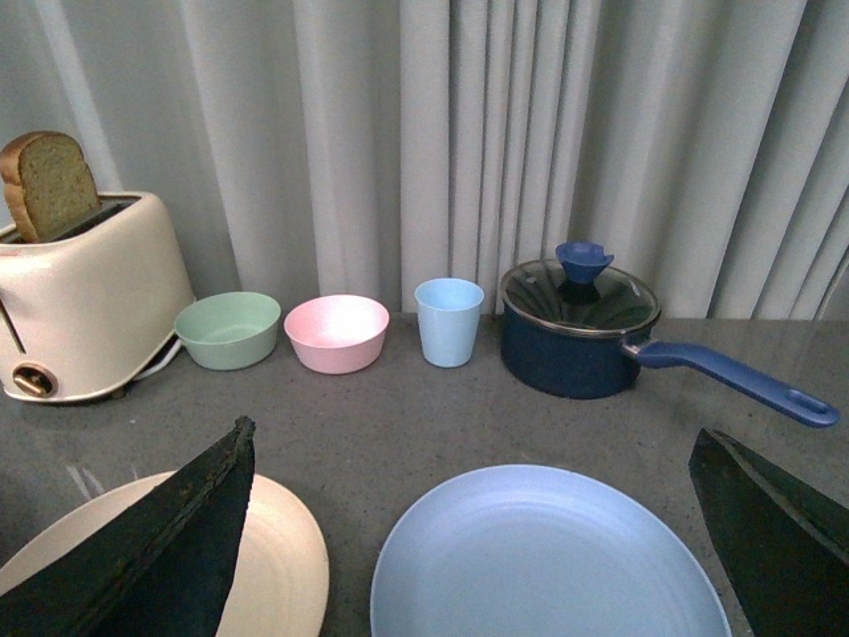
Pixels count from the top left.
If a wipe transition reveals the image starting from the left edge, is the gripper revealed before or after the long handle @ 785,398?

before

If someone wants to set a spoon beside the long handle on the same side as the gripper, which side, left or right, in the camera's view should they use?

left

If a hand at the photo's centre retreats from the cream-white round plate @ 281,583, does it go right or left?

right

